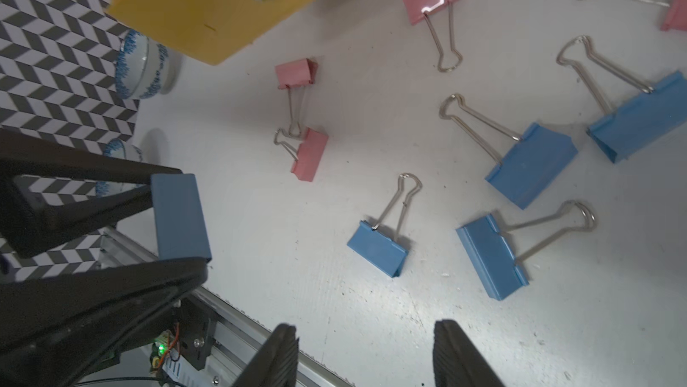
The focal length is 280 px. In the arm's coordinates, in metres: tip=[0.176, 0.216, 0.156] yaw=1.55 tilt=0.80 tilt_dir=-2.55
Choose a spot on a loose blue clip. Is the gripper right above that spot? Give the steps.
Loose blue clip: pixel (379, 253)
Where the gripper would land: (445, 269)
Gap right in the image ≈ -0.050 m
Gap up in the image ≈ 0.008 m
Image right, in the arm's axes = (cos(yaw), sin(yaw)) = (cos(1.55), sin(1.55)) = (0.021, 1.000)
Image up, in the arm's axes = (-sin(yaw), cos(yaw)) = (-1.000, 0.021)
Move = gap right × image right + gap up × image up = -0.050 × (0.021, 1.000) + 0.008 × (-1.000, 0.021) = (-0.009, -0.050) m
Target = tip + move = (0.176, 0.216) + (-0.009, -0.050) = (0.167, 0.166) m
Distance to move = √((-0.009)² + (-0.050)²) = 0.051 m
Lined up (within 0.02 m)? 0.051 ≥ 0.02, so no
